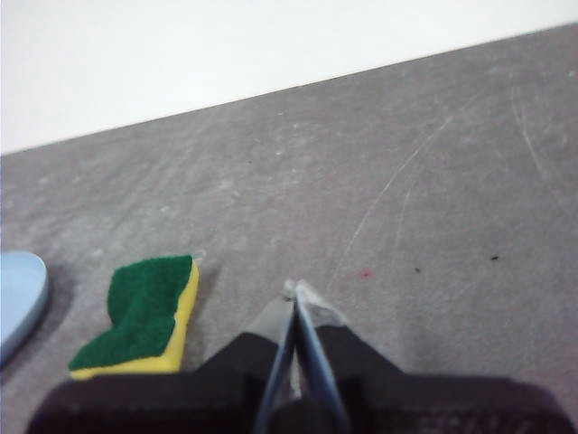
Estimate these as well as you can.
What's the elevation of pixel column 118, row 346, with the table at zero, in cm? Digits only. 3.7
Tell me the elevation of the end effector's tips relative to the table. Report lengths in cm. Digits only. 12.0
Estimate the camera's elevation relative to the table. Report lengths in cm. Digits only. 21.3
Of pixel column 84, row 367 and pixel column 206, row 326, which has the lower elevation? pixel column 206, row 326
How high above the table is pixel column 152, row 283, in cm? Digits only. 3.4
